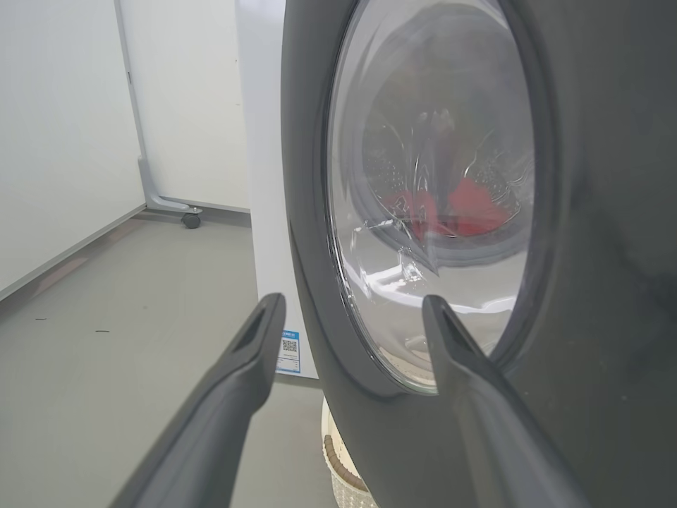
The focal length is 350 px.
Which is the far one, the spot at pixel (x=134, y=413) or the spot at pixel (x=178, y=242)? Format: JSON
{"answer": "spot at pixel (x=178, y=242)"}

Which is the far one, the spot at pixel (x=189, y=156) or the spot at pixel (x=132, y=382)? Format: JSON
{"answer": "spot at pixel (x=189, y=156)"}

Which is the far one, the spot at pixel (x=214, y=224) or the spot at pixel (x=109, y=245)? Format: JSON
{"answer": "spot at pixel (x=214, y=224)"}

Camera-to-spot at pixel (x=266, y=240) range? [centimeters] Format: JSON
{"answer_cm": 51.6}

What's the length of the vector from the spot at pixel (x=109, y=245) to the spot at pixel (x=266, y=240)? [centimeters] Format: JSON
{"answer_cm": 87.3}

